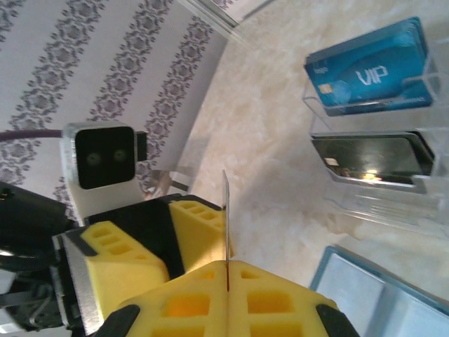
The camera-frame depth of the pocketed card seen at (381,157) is 21 centimeters.
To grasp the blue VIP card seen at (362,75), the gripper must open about 6 centimeters.
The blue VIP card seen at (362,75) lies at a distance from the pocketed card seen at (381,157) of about 6 centimeters.
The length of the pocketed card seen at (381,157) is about 9 centimeters.
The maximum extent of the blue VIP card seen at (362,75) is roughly 8 centimeters.
